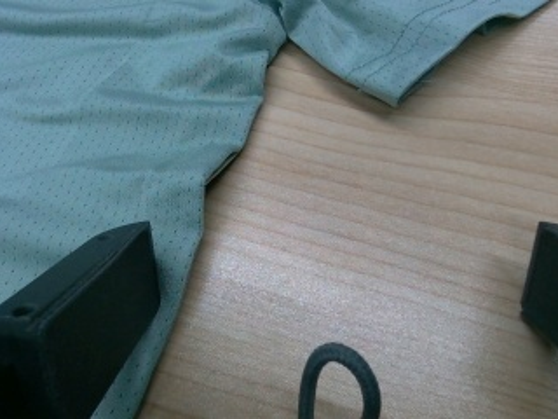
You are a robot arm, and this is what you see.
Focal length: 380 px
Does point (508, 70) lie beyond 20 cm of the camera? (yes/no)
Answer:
No.
